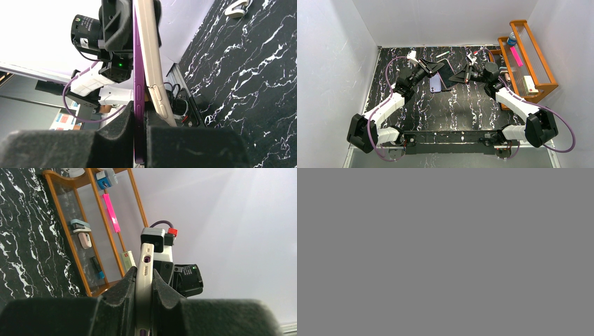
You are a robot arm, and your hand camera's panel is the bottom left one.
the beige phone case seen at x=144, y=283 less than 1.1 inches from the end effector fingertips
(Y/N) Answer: N.
